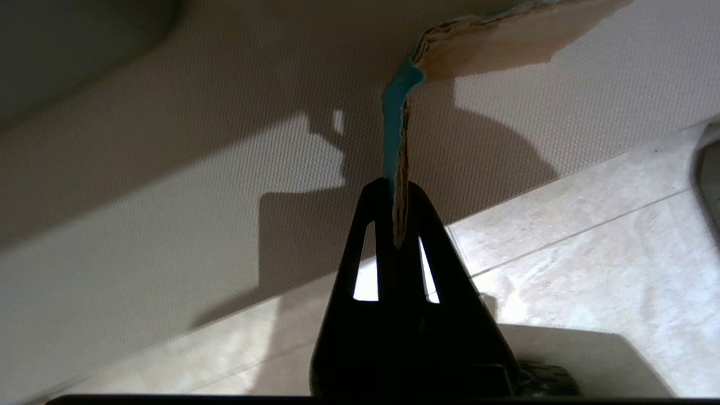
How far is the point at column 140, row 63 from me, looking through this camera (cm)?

about 14.3 centimetres

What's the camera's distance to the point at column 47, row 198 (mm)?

about 146 millimetres

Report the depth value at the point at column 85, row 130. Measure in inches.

about 5.7 inches

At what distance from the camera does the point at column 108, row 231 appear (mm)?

about 145 millimetres

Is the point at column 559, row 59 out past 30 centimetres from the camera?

no

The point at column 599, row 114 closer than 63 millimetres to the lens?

no

